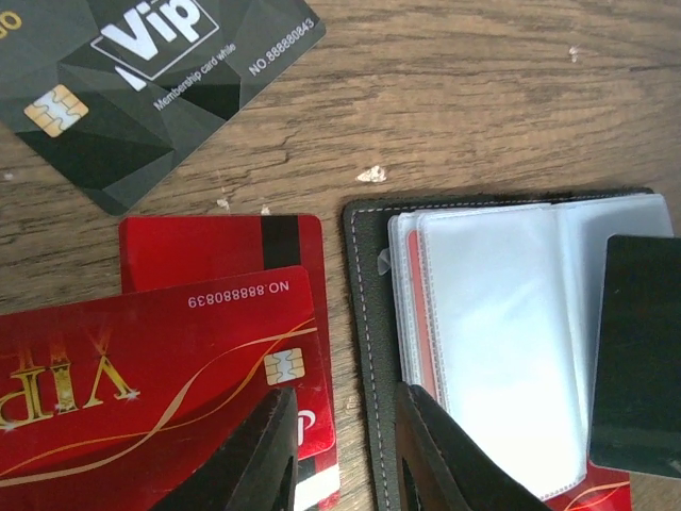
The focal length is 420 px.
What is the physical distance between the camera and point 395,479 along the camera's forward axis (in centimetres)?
12.7

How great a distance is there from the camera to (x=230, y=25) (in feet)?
0.386

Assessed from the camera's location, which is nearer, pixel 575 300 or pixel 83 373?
pixel 83 373

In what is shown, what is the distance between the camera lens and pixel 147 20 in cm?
10.9

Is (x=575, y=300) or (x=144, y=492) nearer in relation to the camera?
(x=144, y=492)

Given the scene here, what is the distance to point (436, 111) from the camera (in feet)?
0.479

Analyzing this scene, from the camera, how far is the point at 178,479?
104 millimetres

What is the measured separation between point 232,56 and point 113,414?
0.099 metres

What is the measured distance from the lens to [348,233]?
0.127 m

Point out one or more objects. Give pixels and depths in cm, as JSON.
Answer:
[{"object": "red credit card", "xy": [161, 374], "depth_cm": 10.4}, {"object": "dark grey Vip card", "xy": [149, 75], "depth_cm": 10.8}]

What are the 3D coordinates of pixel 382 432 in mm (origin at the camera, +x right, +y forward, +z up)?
(11, 127, -53)

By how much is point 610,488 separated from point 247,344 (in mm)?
162

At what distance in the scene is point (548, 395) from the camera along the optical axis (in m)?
0.141

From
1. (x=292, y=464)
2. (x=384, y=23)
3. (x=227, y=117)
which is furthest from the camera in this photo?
(x=384, y=23)

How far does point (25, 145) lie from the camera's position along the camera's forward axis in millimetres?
96

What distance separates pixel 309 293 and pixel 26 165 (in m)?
0.076

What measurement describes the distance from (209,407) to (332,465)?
1.62 inches

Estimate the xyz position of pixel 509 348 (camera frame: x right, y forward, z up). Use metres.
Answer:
(0.054, 0.136, -0.029)
